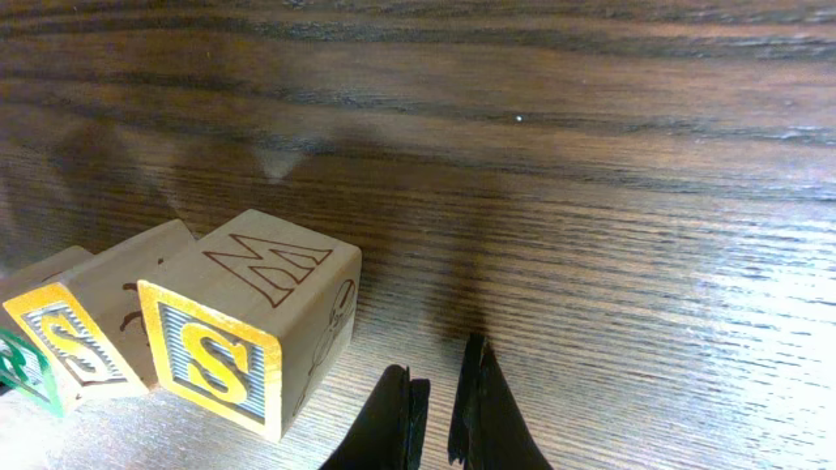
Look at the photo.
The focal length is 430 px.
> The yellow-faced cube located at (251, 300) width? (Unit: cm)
3.9 centimeters
